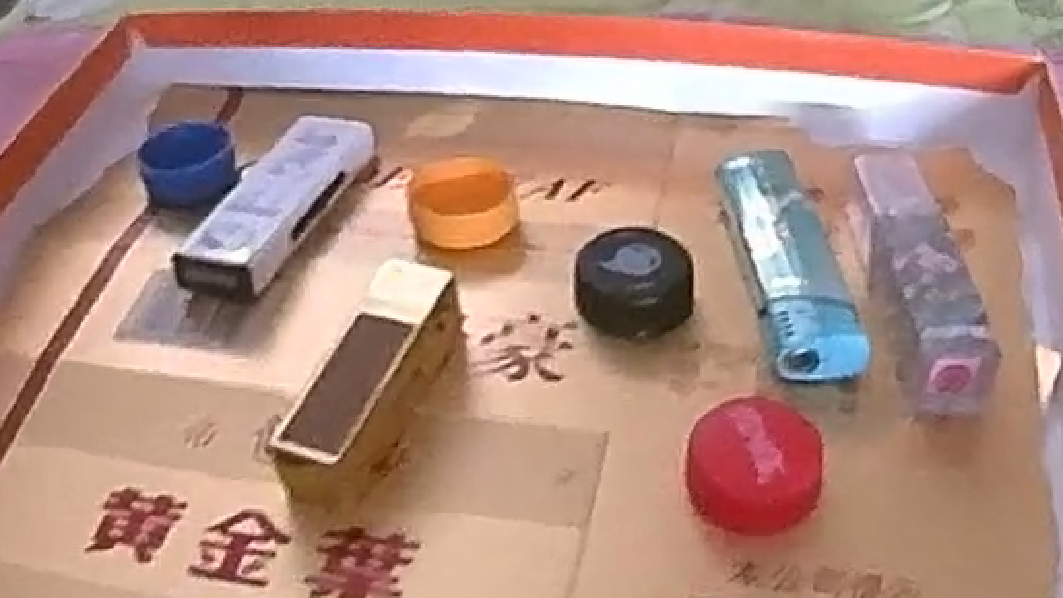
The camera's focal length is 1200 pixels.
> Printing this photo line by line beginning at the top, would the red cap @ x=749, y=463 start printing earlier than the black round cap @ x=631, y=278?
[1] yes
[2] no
2
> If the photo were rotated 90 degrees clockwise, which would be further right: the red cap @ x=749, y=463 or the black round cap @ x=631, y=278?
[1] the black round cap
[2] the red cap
1
